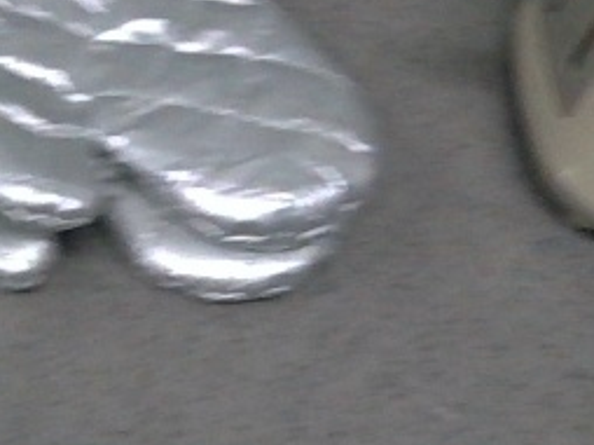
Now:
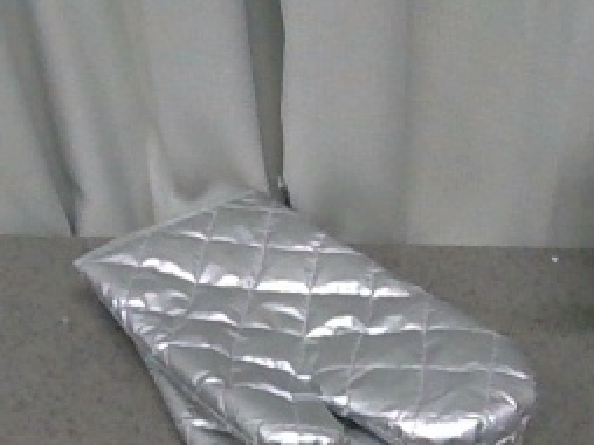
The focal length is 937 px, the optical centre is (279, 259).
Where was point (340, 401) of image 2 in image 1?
[114, 143]
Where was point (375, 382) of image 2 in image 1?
[165, 125]
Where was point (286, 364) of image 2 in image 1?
[57, 74]
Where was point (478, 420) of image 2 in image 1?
[284, 202]
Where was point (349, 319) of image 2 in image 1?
[159, 24]
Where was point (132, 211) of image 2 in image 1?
out of view
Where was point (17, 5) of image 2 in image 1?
out of view
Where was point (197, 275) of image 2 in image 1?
out of view
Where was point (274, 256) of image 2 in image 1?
out of view
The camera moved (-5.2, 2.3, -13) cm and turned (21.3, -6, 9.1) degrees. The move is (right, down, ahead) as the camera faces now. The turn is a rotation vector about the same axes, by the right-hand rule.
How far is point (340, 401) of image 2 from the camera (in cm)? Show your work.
Match in image 1: (114, 143)
Lens distortion: small
Without the rotation = (114, 143) rotated by (-21.3, 6, -9.1) degrees = (223, 515)
Shift in x = 223 - 340 = -117 px
Pixels from centre = 223 - 279 = -56 px
Depth = (focal length * move right - pixels from centre * move ahead) / shift = (937 * (-5.2) - (-56) * (-13)) / (-117) = (-4872.4 - 728) / (-117) = -5600.4 / (-117) = 47.9 cm
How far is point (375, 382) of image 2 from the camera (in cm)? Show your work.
Match in image 1: (165, 125)
Lens distortion: small
Without the rotation = (165, 125) rotated by (-21.3, 6, -9.1) degrees = (271, 489)
Shift in y = 489 - 382 = 107 px
Pixels from centre = 489 - 259 = 230 px
Depth = (focal length * move down - pixels from centre * move ahead) / shift = (937 * 2.3 - 230 * (-13)) / 107 = (2155.1 - (-2990)) / 107 = 5145.1 / 107 = 48.1 cm
